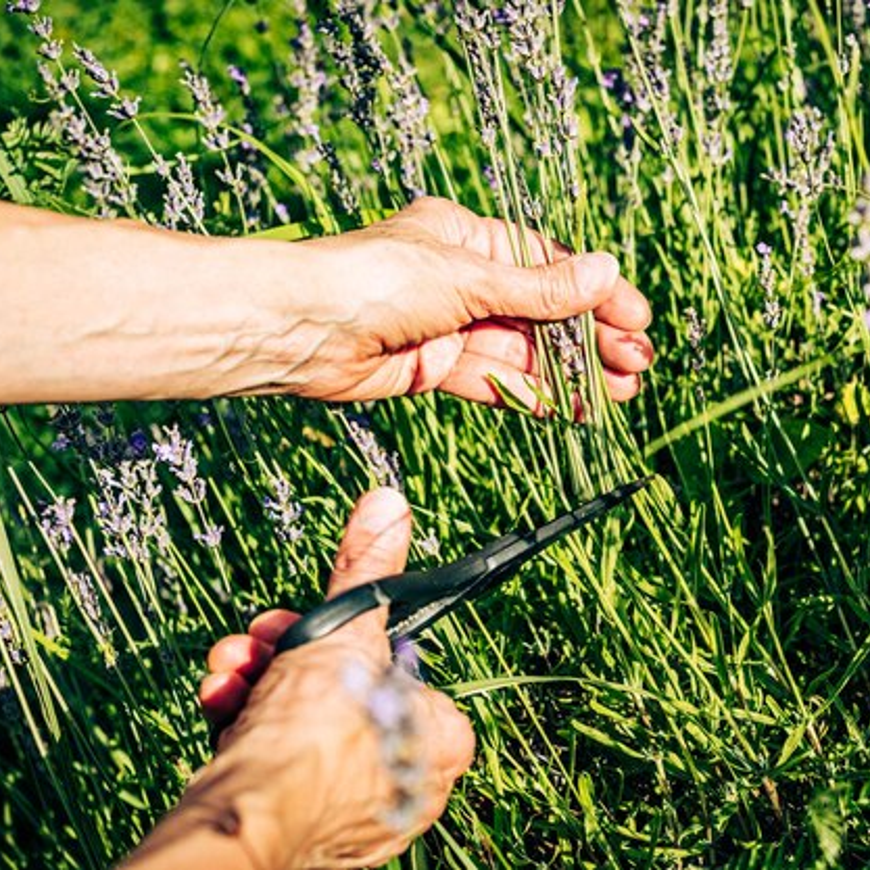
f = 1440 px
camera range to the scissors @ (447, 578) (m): 0.601
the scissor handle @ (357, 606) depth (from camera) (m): 0.559
